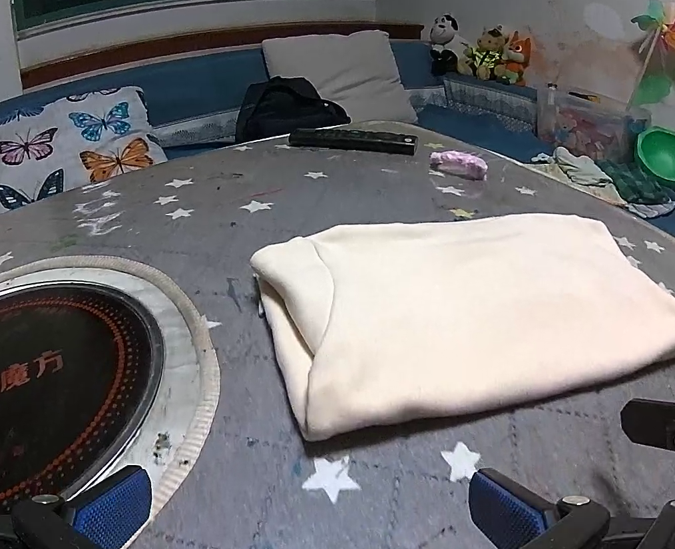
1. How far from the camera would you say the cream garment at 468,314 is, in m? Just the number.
0.26
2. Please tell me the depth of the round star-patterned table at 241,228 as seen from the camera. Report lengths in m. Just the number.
0.41
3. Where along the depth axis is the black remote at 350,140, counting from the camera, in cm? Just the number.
62
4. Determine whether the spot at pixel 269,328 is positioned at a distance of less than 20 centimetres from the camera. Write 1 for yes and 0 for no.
0
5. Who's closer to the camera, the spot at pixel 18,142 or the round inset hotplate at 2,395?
round inset hotplate at 2,395
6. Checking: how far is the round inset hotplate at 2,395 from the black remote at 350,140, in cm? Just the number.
50
